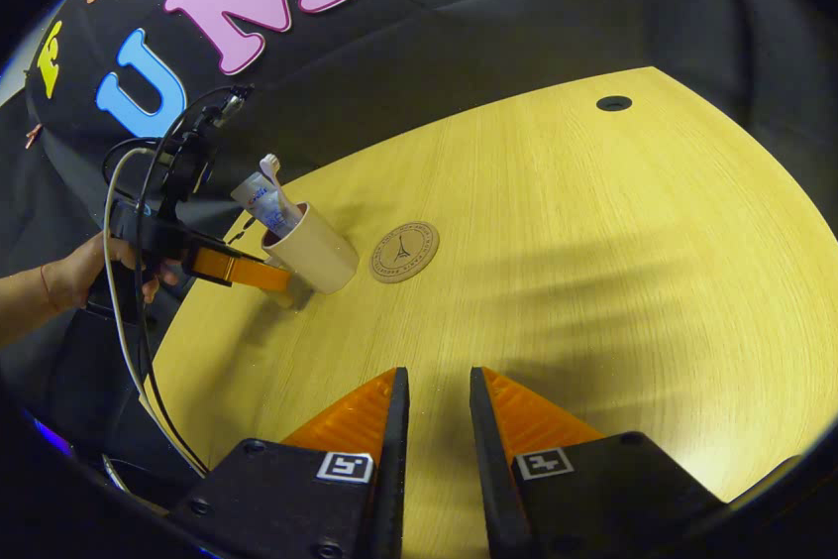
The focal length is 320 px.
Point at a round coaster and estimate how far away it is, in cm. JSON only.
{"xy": [401, 258], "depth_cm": 35.6}
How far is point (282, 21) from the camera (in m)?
0.385
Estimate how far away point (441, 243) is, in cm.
34.3
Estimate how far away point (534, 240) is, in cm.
28.3
